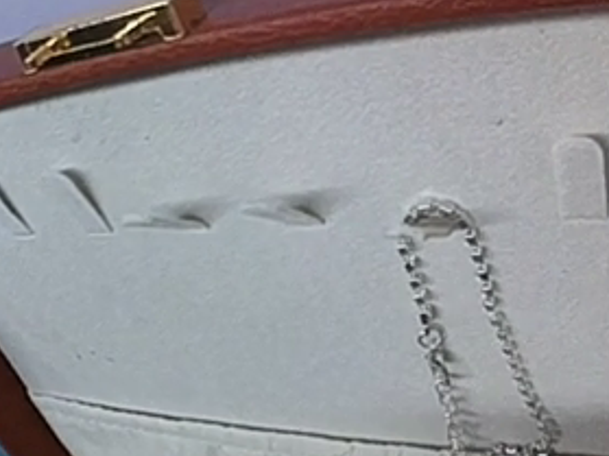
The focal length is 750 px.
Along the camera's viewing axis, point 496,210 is 12.5 cm out.
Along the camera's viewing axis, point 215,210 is 14.7 cm out.
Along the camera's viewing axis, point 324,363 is 16.7 cm out.
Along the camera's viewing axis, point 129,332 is 18.7 cm out.
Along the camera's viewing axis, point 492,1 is 8.5 cm out.
